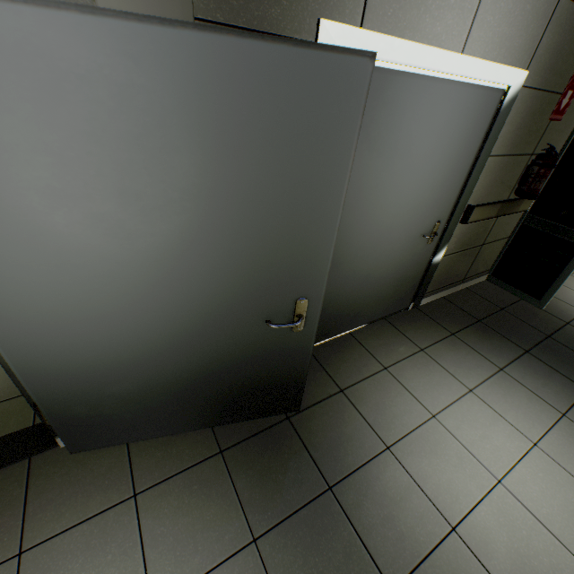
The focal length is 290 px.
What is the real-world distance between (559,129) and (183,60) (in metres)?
3.67

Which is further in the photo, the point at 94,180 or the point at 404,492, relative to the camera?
the point at 404,492

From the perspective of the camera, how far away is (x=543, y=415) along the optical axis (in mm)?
2291

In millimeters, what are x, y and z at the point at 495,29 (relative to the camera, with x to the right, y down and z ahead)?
(1266, -1565, 1742)

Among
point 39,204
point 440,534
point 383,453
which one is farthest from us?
point 383,453

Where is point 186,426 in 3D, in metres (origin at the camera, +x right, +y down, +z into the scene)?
(-0.65, 0.90, 1.85)

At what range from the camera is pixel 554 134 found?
2.82m

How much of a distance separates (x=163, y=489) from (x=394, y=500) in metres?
1.35

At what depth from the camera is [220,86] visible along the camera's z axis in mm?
868

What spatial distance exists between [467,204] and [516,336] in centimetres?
155

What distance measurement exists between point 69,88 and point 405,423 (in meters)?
2.52

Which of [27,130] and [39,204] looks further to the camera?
[39,204]

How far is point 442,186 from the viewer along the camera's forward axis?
91.2 inches

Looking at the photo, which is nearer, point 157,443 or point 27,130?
point 27,130

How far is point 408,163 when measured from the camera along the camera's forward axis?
6.48 feet

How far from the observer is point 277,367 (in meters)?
1.73

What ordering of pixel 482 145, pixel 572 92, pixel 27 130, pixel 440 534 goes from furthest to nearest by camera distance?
1. pixel 572 92
2. pixel 482 145
3. pixel 440 534
4. pixel 27 130

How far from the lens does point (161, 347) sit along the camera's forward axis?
1412mm

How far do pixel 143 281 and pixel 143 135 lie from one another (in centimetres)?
55

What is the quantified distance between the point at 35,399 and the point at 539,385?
144 inches

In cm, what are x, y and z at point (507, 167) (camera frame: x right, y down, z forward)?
(206, -112, 269)

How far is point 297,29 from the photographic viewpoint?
3.97 feet

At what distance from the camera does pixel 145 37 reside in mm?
767
